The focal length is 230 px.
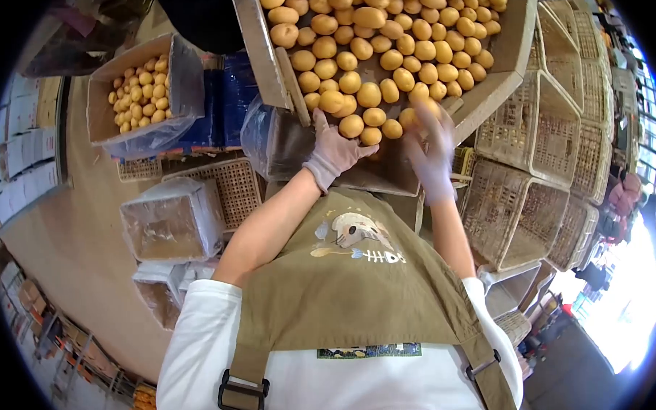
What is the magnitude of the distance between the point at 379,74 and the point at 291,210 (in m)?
0.337

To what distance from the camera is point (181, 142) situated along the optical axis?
0.719m

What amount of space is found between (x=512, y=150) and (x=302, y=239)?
706 mm

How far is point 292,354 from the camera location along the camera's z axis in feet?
0.520

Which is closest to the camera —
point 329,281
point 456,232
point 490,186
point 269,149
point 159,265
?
point 329,281

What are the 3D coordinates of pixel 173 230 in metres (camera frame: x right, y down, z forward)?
(-0.719, 0.120, 0.862)

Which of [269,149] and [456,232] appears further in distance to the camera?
[269,149]

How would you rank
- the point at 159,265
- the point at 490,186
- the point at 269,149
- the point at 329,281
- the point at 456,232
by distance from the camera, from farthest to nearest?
the point at 159,265 > the point at 490,186 > the point at 269,149 > the point at 456,232 > the point at 329,281

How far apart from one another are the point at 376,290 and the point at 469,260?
0.258 metres

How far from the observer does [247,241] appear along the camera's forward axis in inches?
12.59

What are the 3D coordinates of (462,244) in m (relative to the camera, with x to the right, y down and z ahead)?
(0.233, 0.069, 0.335)

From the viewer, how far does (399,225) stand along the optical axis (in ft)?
1.169

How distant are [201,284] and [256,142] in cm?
39.3

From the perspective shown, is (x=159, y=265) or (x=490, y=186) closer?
(x=490, y=186)

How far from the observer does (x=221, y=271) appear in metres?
0.274

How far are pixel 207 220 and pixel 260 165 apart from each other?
16.49 inches

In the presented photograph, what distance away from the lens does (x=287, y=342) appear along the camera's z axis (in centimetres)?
16.4

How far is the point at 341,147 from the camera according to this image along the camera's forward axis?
1.349 feet

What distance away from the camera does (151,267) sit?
0.815m

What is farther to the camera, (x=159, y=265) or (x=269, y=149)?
(x=159, y=265)

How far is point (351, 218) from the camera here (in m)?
0.285

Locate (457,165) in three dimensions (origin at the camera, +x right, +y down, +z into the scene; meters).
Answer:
(0.542, -0.167, 0.820)

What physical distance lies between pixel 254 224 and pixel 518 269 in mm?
991
